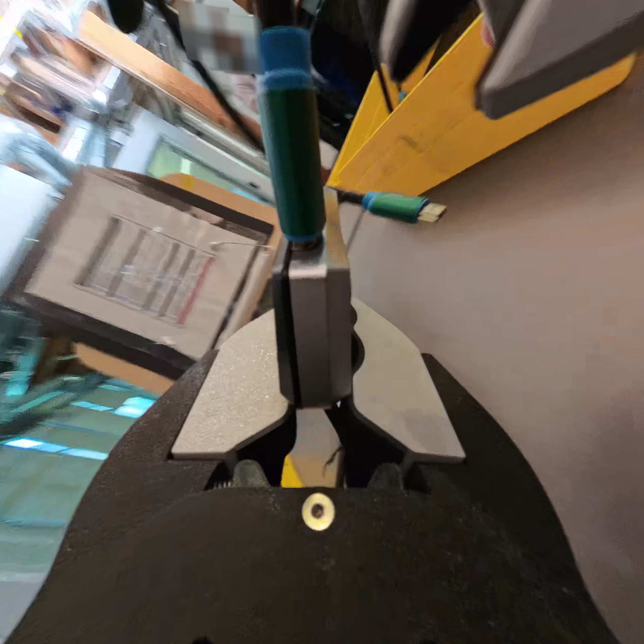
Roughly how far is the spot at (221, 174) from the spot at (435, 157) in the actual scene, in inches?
~172.4 inches
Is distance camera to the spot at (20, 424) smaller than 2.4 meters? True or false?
False.
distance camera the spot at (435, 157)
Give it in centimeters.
I'd estimate 28.3 centimeters.
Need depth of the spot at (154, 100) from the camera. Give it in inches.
The depth is 140.5 inches.
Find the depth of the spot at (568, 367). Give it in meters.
It's 0.144 meters away.
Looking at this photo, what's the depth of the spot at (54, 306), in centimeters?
The spot at (54, 306) sits about 40.8 centimeters away.
